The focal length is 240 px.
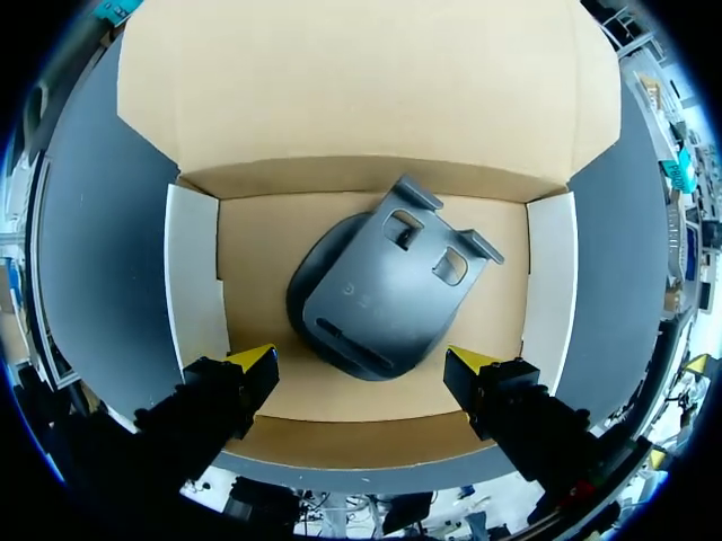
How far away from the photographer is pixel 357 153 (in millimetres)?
78

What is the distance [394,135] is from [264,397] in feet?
0.38

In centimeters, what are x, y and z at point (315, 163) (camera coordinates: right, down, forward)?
(-1.8, -3.8, 8.4)

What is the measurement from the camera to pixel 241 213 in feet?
0.37

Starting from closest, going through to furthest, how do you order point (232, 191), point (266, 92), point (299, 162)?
1. point (266, 92)
2. point (299, 162)
3. point (232, 191)

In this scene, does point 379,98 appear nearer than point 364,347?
Yes

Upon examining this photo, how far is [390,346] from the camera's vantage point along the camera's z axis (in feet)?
0.32

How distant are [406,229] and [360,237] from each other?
24 mm

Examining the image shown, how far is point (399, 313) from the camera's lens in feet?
0.32

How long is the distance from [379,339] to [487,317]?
67mm

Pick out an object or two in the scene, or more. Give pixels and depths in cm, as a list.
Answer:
- phone stand (378, 298): 9.7 cm
- box (195, 271): 9.9 cm
- lid (373, 90): 6.4 cm

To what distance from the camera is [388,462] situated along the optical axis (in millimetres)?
90

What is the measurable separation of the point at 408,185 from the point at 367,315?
55 millimetres

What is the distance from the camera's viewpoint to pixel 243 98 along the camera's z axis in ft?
0.20

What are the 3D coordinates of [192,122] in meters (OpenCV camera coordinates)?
(-0.067, -0.056, 0.063)

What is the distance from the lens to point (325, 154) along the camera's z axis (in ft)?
0.26

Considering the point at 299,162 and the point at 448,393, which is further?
the point at 448,393

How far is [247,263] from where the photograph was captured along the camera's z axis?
113 millimetres
